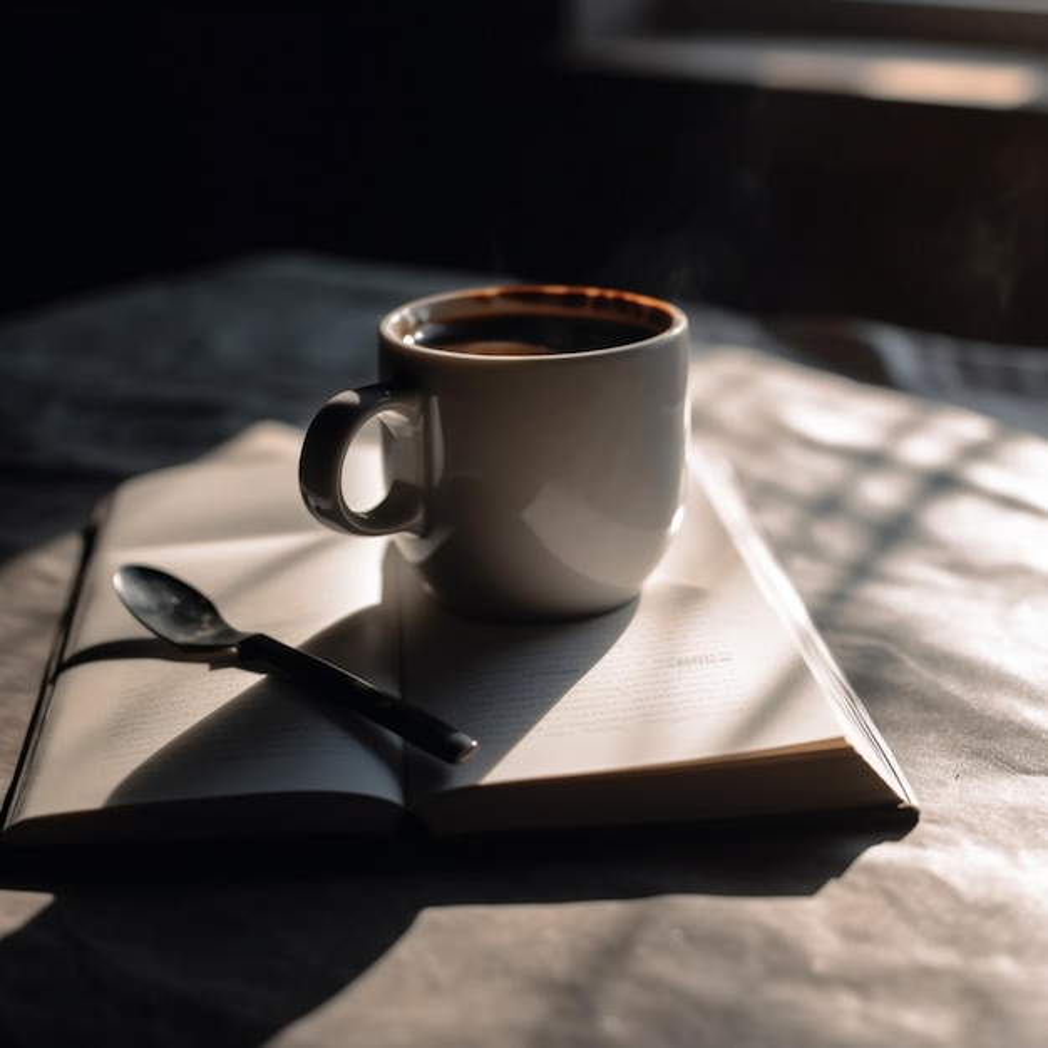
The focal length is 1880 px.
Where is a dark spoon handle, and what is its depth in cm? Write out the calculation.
Pixel: (360, 697)
Opposite edges: (241, 640), (472, 752)
Apparent size = sqrt((472 - 241)^2 + (752 - 640)^2) = 257 px
Real size: about 6.3 cm
Distance = focal length * real size / apparent size = 1880 * 6.3 / 257 = 46.1 cm
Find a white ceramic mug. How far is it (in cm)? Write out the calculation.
Pixel: (518, 444)
Opposite edges: (300, 481), (685, 417)
Apparent size = sqrt((685 - 300)^2 + (481 - 417)^2) = 390 px
Real size: about 10.6 cm
Distance = focal length * real size / apparent size = 1880 * 10.6 / 390 = 51.1 cm
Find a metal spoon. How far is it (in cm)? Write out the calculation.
Pixel: (297, 665)
Opposite edges: (113, 578), (471, 752)
Apparent size = sqrt((471 - 113)^2 + (752 - 578)^2) = 398 px
Real size: about 10.4 cm
Distance = focal length * real size / apparent size = 1880 * 10.4 / 398 = 49.1 cm
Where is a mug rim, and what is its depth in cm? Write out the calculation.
Pixel: (529, 303)
Opposite edges: (379, 323), (683, 313)
Apparent size = sqrt((683 - 379)^2 + (323 - 313)^2) = 304 px
Real size: about 9.1 cm
Distance = focal length * real size / apparent size = 1880 * 9.1 / 304 = 56.3 cm
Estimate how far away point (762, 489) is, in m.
0.658
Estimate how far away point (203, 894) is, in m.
0.427
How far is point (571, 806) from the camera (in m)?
0.437
